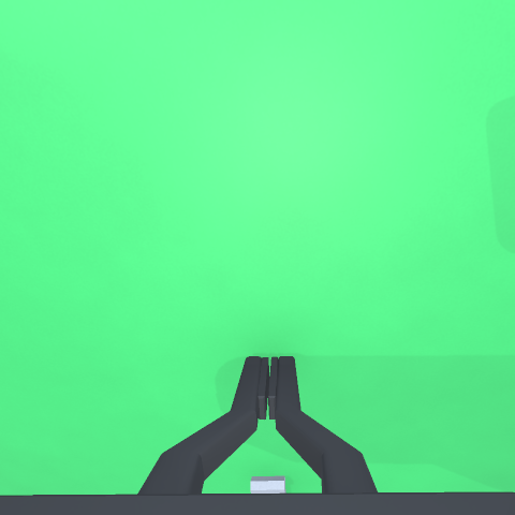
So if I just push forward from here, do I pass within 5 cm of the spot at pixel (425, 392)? No.
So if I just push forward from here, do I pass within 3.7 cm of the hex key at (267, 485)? No.
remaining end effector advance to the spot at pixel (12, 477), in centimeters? About 1.8 cm.
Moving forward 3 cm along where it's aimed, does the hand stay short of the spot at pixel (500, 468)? No.
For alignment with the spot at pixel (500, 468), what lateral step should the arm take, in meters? 0.109 m right.
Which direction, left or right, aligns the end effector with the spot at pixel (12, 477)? Left.
